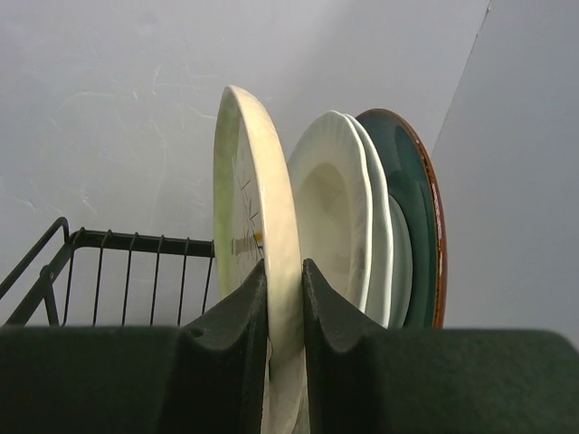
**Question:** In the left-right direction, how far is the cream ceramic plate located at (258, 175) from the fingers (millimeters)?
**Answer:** 10 mm left

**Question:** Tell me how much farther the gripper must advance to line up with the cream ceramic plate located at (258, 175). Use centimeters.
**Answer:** 1.6 cm

